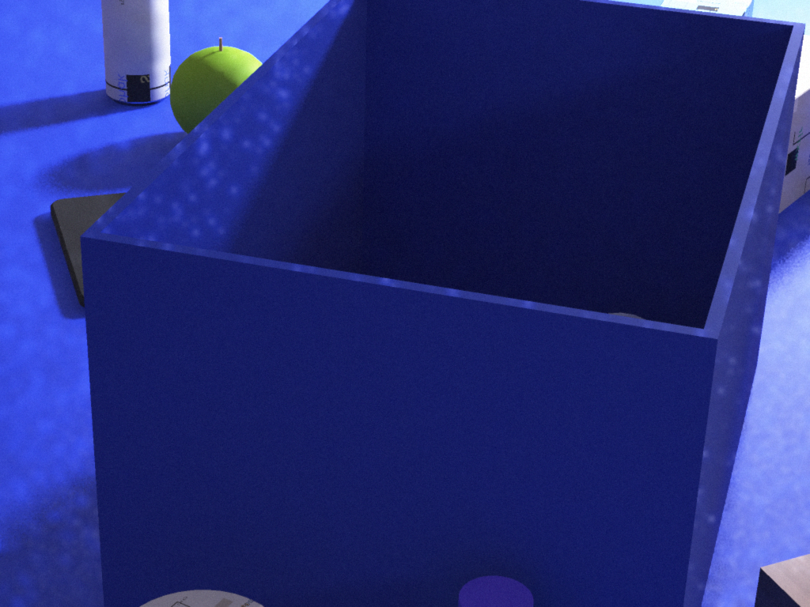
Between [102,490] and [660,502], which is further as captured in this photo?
[102,490]

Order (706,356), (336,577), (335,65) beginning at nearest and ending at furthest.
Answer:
(706,356)
(336,577)
(335,65)

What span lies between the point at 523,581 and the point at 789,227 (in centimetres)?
59.8

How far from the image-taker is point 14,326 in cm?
110.1

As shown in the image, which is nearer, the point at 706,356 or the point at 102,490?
the point at 706,356

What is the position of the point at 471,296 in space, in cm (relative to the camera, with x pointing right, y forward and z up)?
(2.6, 68.2, 0.3)

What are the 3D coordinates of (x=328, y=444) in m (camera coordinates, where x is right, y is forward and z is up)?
(-0.032, 0.731, -0.059)

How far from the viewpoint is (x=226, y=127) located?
2.777 ft

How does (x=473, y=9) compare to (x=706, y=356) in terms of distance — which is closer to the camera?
(x=706, y=356)

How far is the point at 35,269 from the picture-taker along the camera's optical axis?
46.04 inches

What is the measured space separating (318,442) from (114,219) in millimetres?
126

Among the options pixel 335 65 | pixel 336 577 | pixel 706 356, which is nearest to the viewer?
pixel 706 356

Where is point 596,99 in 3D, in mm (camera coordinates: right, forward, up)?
(112, 1030, 120)

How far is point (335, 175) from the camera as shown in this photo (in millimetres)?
1037

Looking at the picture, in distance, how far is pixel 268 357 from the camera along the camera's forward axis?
71.9cm

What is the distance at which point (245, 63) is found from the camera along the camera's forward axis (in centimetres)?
132.9

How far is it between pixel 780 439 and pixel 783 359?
3.73 inches

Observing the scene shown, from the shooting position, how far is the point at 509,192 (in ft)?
3.520

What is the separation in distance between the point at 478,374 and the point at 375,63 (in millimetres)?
406

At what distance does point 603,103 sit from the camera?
1.029m

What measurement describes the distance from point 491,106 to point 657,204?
4.52 inches

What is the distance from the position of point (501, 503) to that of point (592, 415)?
0.196 ft

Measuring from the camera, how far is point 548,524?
717 mm
